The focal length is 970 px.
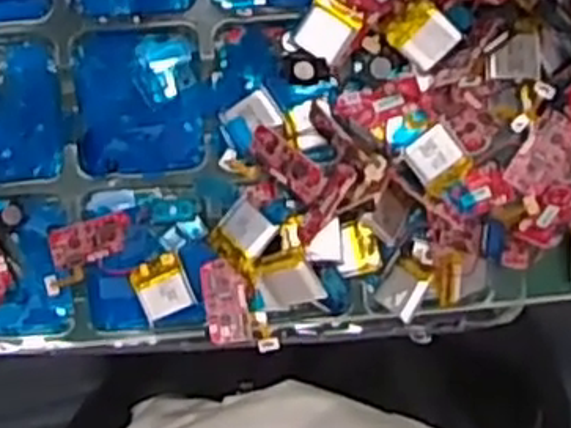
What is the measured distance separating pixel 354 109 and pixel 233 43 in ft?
0.16

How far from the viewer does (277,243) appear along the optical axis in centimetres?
33.5

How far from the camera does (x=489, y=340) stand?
46.6 cm

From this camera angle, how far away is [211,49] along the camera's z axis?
0.33 metres

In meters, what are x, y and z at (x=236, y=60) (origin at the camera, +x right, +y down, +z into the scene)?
(-0.017, -0.053, 0.336)

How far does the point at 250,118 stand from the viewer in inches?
13.17

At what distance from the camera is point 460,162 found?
34.0cm

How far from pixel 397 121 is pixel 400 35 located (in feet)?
0.10

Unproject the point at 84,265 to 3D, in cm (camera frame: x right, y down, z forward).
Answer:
(-7.1, 1.8, 33.4)

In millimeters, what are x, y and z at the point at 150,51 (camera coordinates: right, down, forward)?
(-47, -56, 333)

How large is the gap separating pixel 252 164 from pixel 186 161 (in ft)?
0.08

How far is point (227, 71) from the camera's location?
336mm

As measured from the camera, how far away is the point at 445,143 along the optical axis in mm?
337

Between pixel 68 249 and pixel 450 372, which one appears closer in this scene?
pixel 68 249

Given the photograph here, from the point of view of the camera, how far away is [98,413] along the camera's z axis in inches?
20.58

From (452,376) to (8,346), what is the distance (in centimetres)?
22.2

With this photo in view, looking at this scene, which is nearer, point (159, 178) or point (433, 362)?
point (159, 178)

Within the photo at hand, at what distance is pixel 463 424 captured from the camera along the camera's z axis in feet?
1.52

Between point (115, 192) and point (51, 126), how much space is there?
32 mm

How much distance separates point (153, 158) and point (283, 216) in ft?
0.16

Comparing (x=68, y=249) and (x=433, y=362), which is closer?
(x=68, y=249)
